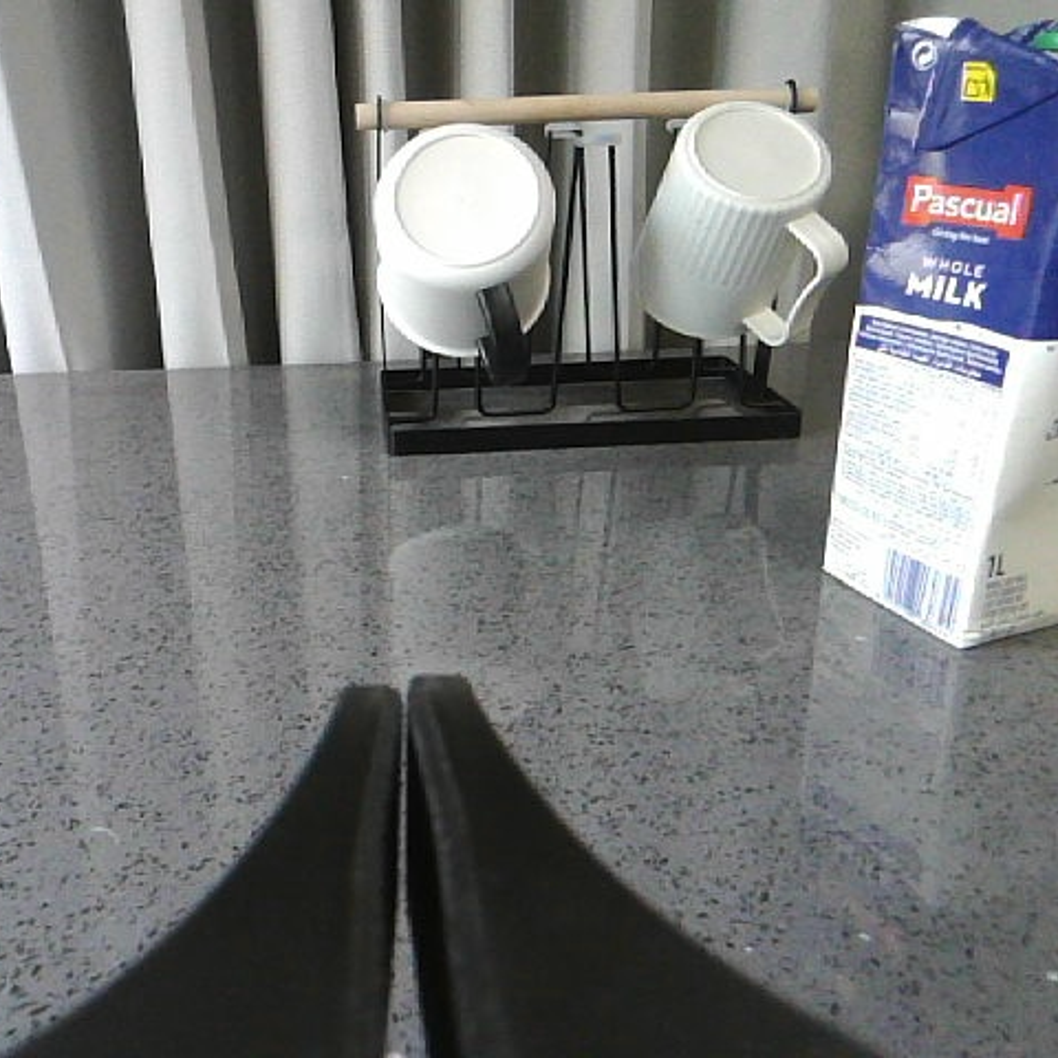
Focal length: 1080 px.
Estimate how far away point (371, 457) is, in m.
0.579
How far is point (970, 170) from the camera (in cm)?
34.5
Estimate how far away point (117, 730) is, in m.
0.345
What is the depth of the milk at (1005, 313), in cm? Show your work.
True size ≈ 19.3 cm
Endpoints: (965, 647), (1038, 45)
Size in the image = √((1038 − 965)² + (647 − 45)²) = 606 px
Depth = focal length × true size / size in the image = 1080 × 19.3 / 606 = 34.4 cm
